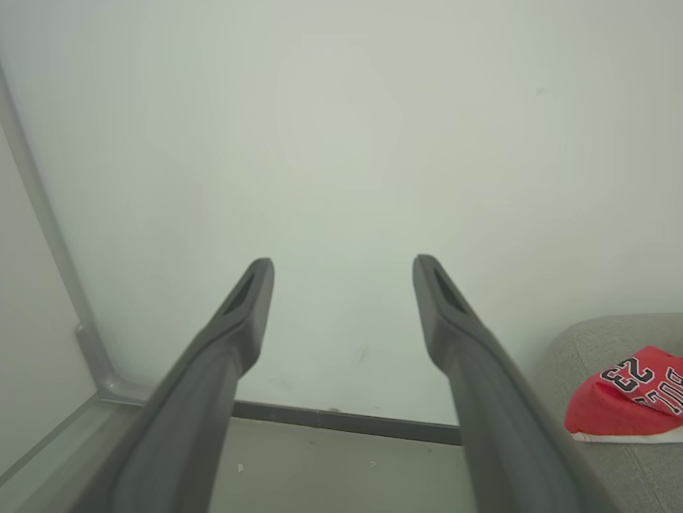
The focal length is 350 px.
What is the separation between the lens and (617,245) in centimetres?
47.1

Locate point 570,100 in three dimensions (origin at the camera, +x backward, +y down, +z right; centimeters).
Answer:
(-41.6, -18.3, 26.9)

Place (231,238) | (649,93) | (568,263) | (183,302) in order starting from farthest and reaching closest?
(183,302) → (231,238) → (568,263) → (649,93)

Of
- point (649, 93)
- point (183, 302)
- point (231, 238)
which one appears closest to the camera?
point (649, 93)

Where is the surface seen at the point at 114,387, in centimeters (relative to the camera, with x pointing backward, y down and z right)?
(-74.8, 29.2, -50.2)

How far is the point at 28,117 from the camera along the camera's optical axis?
58.6 cm

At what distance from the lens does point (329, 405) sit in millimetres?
714

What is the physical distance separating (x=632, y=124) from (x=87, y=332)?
3.234ft

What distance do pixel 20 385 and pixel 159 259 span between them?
0.342 metres

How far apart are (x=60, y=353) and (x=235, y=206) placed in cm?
49.6

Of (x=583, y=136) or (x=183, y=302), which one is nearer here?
(x=583, y=136)

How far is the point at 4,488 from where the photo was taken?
0.567 m

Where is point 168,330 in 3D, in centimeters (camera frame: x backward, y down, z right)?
(-72.2, 15.5, -36.2)

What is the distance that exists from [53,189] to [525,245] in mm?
830

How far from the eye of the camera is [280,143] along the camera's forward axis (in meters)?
0.515

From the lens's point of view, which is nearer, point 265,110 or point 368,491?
point 265,110

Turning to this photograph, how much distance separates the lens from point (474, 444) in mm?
67

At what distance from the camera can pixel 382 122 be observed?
0.473 meters

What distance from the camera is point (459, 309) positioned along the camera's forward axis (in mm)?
92

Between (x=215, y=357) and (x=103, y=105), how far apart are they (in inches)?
25.73

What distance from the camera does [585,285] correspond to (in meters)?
0.501

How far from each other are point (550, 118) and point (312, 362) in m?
0.539

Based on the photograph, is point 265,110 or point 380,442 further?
point 380,442
